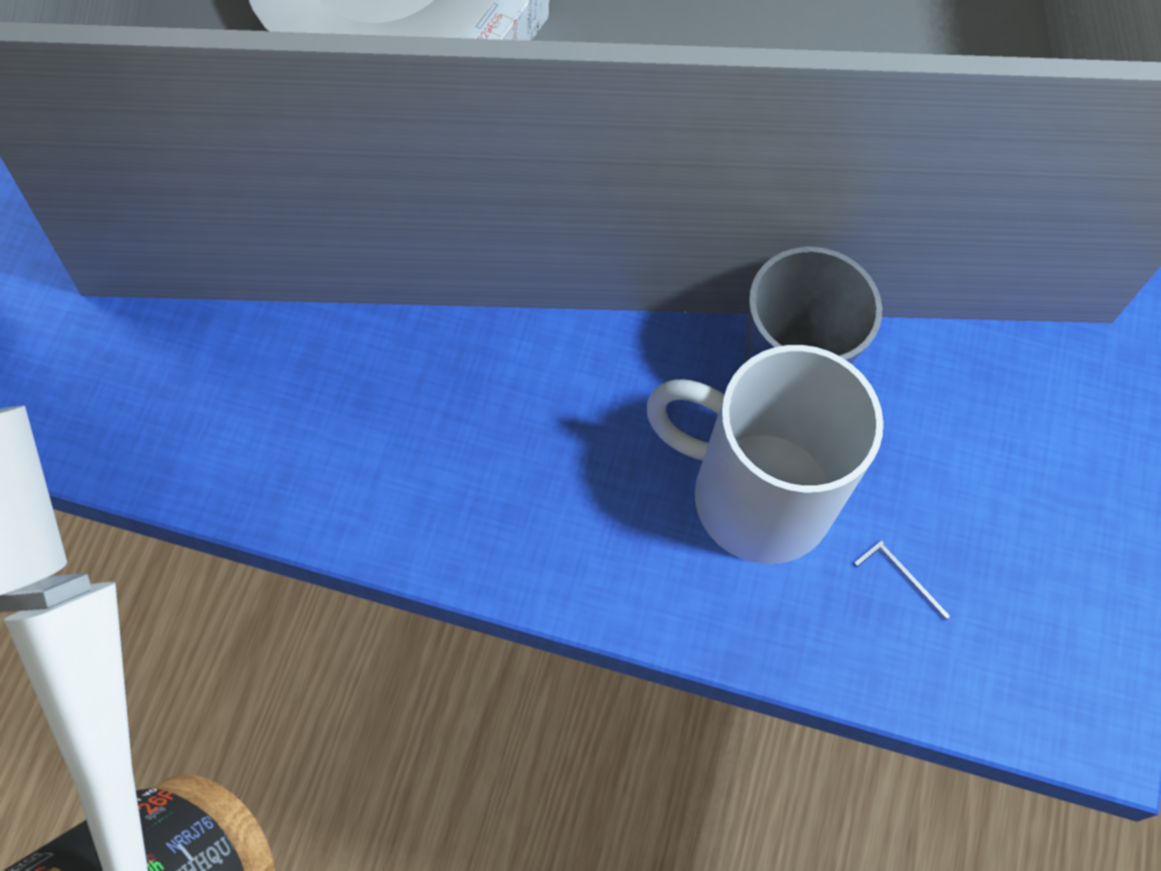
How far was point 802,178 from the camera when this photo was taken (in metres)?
0.667

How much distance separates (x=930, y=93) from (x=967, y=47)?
30.2 cm

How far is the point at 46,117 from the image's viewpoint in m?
0.625

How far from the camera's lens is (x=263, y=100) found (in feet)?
2.009

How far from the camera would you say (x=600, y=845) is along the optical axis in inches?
52.64

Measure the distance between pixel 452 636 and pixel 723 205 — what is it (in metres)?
0.822

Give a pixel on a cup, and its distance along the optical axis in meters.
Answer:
(813,304), 0.745 meters

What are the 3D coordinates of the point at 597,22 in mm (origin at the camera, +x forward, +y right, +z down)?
(870, 11, -264)

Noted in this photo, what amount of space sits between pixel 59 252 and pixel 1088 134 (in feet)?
1.736

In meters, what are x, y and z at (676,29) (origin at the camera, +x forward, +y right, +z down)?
(0.871, 0.062, -0.260)

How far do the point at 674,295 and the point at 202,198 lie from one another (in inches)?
10.34

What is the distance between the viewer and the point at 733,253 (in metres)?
0.731

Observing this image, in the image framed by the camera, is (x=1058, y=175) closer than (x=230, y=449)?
Yes

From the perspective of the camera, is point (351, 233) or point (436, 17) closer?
point (351, 233)

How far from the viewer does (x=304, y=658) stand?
1.398 meters

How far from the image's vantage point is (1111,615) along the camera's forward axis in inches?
28.68

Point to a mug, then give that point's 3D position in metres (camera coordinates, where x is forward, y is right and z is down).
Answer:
[785,435], at (0.753, 0.113, 0.000)

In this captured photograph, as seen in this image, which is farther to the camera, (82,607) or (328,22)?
(328,22)

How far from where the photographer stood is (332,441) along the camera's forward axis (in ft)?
2.452
